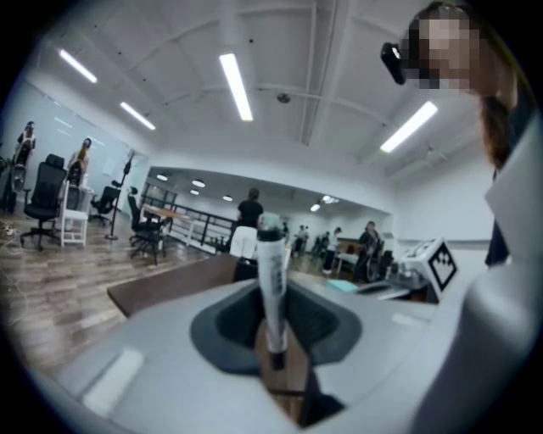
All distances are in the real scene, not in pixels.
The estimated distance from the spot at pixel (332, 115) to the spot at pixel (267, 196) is 12.3 feet.
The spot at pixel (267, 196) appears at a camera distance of 17.4 feet.
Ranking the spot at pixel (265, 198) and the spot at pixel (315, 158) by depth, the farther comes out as the spot at pixel (265, 198).
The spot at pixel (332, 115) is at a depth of 6.6 feet.
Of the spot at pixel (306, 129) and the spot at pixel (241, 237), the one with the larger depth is the spot at pixel (306, 129).
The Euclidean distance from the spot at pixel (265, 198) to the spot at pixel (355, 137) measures 12.6 feet.
